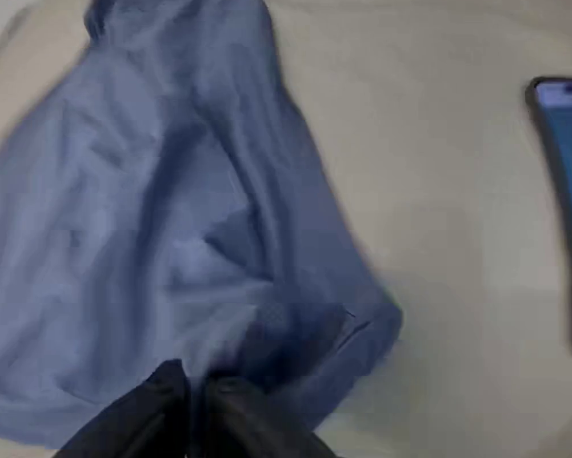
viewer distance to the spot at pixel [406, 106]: 187 millimetres
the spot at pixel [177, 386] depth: 81 millimetres
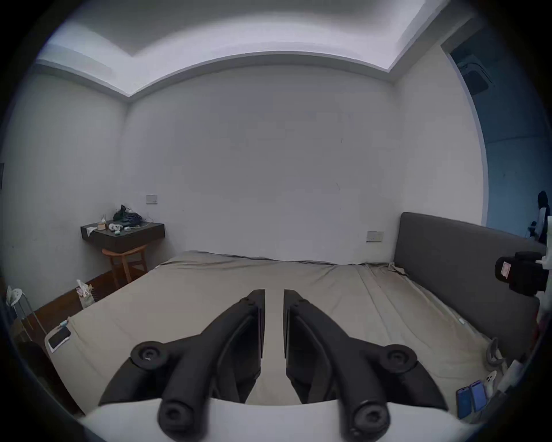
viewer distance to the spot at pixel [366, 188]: 1225 millimetres
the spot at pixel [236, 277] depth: 1027 millimetres
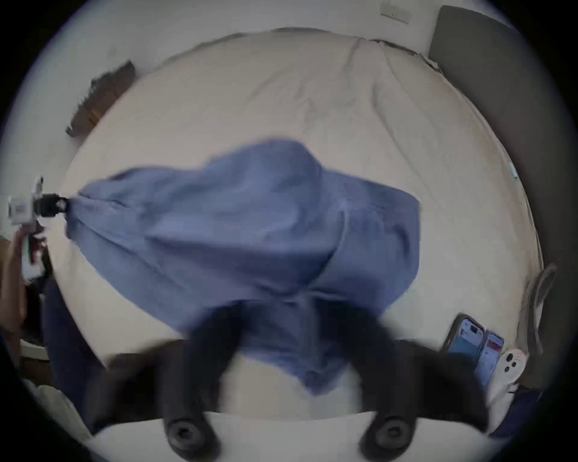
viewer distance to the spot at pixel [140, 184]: 182 millimetres
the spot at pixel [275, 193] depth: 190 millimetres
